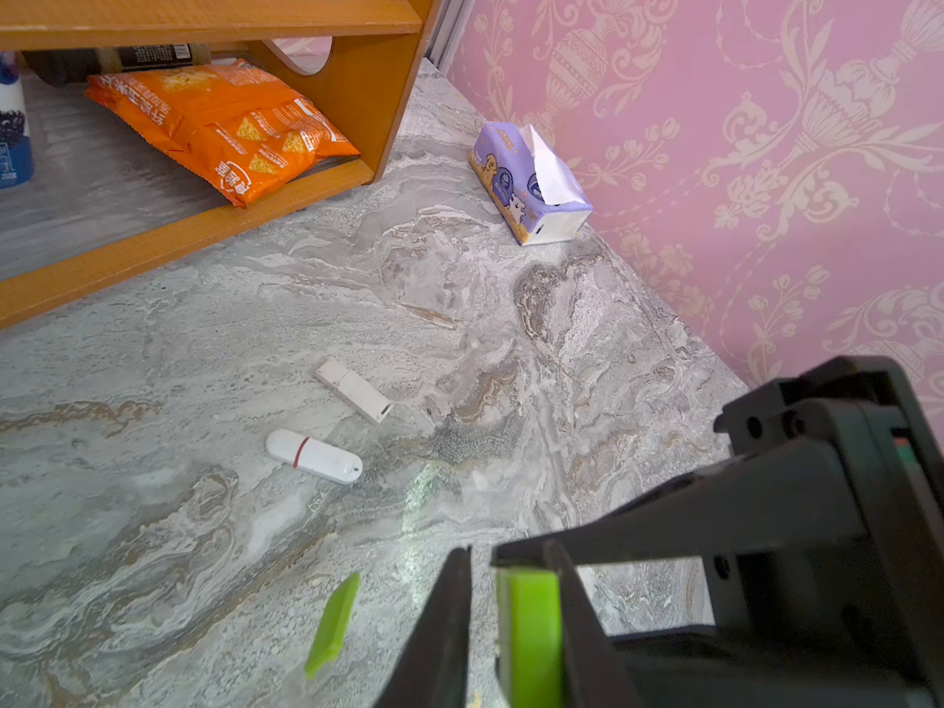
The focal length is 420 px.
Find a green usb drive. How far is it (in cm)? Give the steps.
Position in the image: (528, 632)
Edges: (500, 638), (562, 636)
Span in the image = √((562 − 500)² + (638 − 636)²) = 62 px
Physical span ≈ 1.0 cm
Depth = focal length × physical span ÷ span in the image = 420 × 1.0 ÷ 62 = 6.8 cm
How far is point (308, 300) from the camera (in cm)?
32.3
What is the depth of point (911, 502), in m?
0.089
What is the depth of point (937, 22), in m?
0.404
